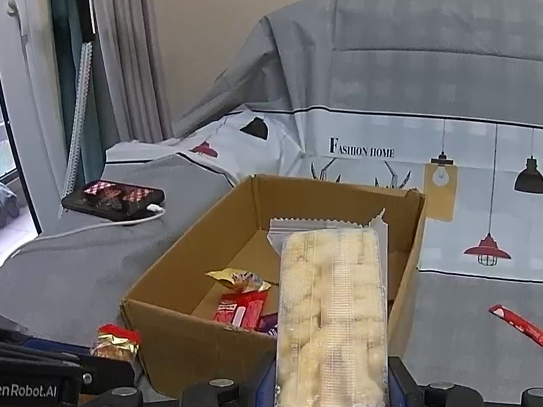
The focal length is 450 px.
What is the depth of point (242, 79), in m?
0.859
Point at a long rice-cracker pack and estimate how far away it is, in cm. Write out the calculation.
Position in the image: (334, 332)
Opposite edges: (277, 361), (387, 353)
Size in pixels = sqrt((387 - 277)**2 + (361 - 353)**2) = 110 px
Actual size ~ 3.4 cm
Depth = focal length * actual size / size in pixels = 450 * 3.4 / 110 = 13.9 cm
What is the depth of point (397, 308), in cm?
42.8
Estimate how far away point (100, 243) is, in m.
0.484
